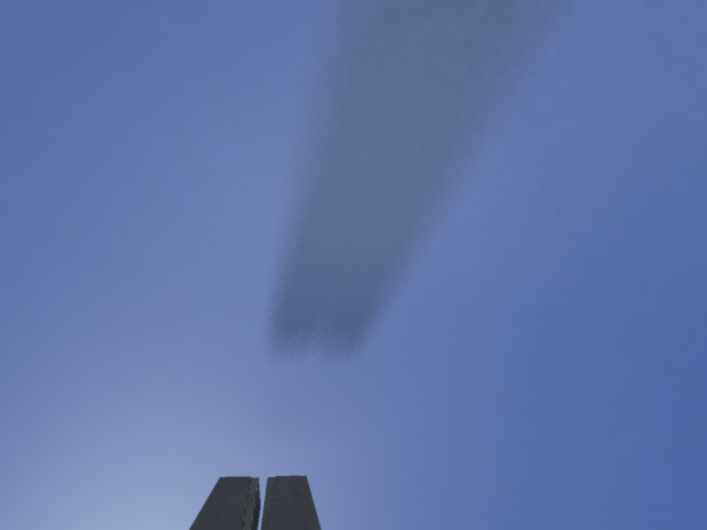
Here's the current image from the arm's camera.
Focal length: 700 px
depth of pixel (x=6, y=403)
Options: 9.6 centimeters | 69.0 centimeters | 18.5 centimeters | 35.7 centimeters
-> 9.6 centimeters
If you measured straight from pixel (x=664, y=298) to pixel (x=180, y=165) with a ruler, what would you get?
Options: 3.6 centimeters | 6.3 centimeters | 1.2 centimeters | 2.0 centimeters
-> 6.3 centimeters
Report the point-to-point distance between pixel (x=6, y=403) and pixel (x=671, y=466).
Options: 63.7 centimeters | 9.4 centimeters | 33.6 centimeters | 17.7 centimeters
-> 9.4 centimeters
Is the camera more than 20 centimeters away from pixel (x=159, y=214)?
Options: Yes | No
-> No
